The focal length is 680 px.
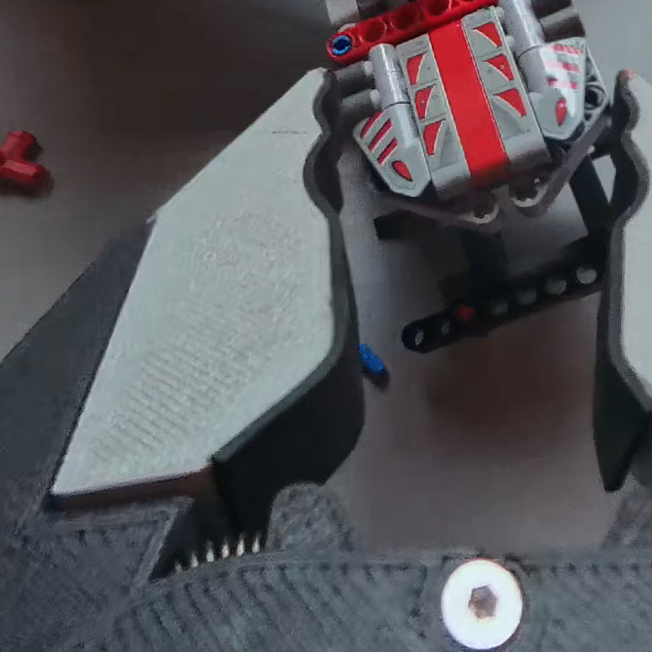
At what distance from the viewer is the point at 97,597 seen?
67 mm

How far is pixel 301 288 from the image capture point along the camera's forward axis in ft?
0.28

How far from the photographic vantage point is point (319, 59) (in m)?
0.23

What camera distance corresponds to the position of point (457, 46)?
0.13 meters

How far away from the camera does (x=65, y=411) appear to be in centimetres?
7.9

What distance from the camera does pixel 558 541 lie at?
7.44 inches

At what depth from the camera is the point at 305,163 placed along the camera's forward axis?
10.3 centimetres

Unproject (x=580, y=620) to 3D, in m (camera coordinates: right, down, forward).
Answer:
(0.019, 0.020, 0.054)

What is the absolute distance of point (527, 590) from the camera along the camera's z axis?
5.6 centimetres

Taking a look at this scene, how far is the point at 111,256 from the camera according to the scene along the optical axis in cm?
9.5
